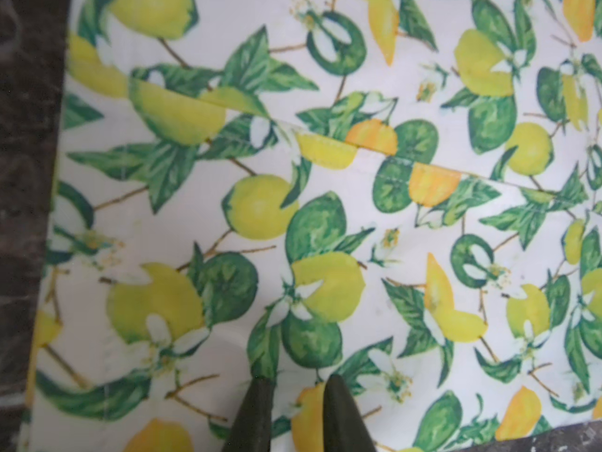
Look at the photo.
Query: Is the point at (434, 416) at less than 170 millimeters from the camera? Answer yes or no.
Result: Yes
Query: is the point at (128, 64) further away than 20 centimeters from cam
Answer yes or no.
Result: No
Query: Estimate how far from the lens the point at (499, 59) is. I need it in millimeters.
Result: It's about 117 millimeters away.
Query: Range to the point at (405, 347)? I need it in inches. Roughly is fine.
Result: The camera is 4 inches from the point at (405, 347).
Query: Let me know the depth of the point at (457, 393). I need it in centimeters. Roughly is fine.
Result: Roughly 11 centimeters from the viewpoint.
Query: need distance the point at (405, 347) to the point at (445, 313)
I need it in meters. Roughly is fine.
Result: Best guess: 0.02 meters.
